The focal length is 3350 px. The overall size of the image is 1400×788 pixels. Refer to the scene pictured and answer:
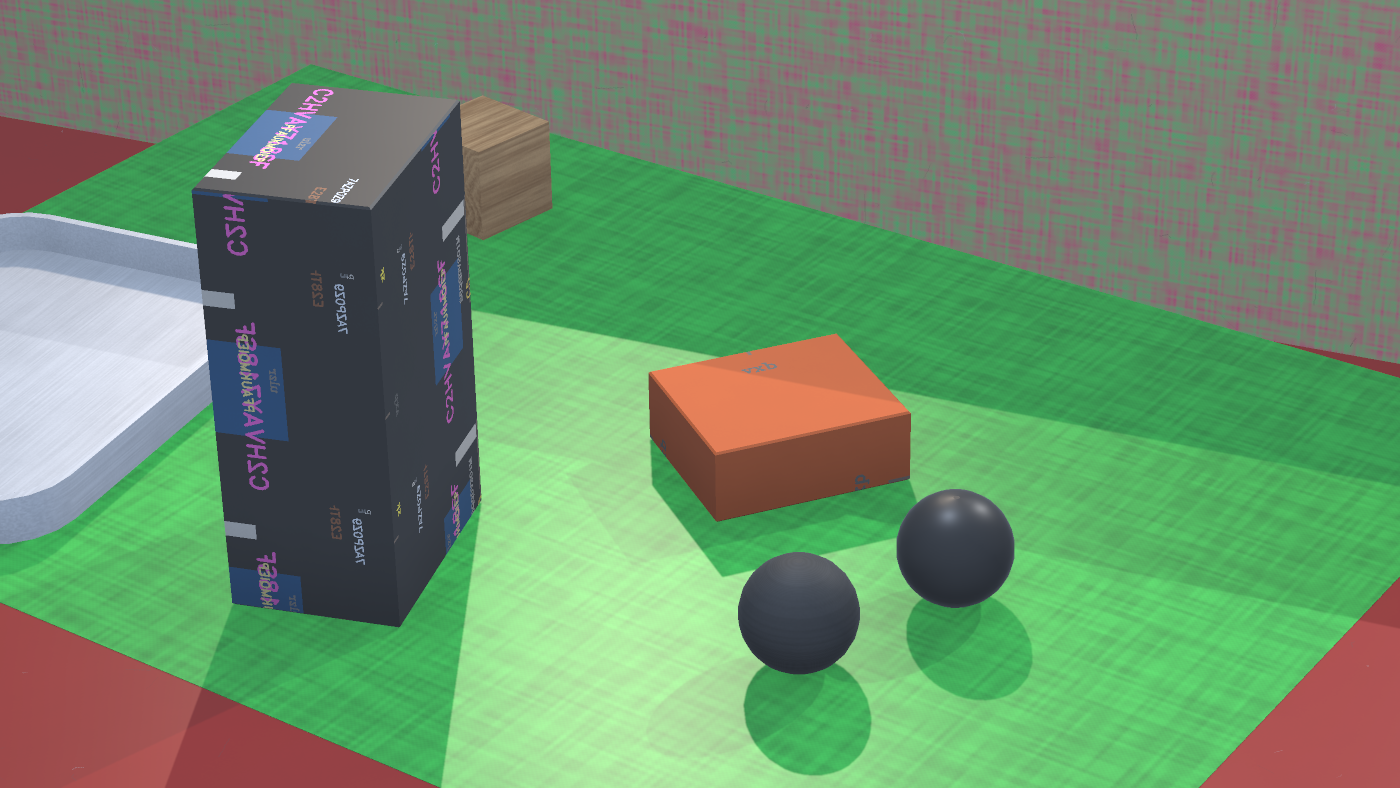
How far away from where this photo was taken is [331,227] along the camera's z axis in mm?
1134

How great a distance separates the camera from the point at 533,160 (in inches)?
58.56

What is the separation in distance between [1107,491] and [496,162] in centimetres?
33.8

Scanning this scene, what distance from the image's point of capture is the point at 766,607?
115.6 centimetres

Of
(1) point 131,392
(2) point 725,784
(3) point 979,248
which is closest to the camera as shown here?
(2) point 725,784

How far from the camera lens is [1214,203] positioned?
1741 mm

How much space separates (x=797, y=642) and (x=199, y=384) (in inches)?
12.40

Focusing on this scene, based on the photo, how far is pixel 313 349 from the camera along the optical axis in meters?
1.16

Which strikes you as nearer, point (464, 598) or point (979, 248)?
point (464, 598)

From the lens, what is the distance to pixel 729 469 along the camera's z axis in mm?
1259

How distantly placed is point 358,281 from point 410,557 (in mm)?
120

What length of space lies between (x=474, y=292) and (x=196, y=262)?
120 mm

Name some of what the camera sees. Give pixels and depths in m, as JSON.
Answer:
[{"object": "block", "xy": [503, 166], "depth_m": 1.474}, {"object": "box", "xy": [340, 350], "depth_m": 1.157}]

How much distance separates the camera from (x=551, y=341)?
1397mm

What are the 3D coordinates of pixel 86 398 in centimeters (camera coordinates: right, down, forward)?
(-24.8, 0.2, 135.4)

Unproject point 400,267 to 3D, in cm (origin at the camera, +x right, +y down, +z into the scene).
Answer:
(-10.4, -4.4, 116.2)

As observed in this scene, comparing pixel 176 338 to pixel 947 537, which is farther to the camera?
pixel 176 338

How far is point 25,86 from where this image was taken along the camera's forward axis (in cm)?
202.1
